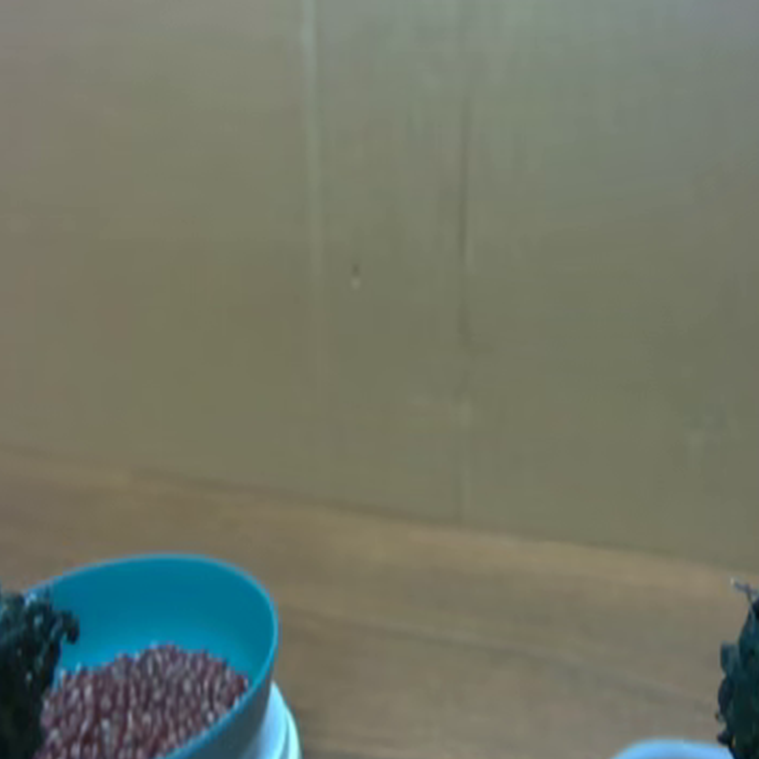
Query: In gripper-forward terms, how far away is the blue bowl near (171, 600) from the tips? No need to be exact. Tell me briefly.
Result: About 10 inches, forward only.
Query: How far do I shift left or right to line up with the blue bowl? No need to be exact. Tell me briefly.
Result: 6 inches to the left, roughly.
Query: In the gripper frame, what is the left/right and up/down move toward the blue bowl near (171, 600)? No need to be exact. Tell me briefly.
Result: Shift 6 inches to the left and 9 inches down.
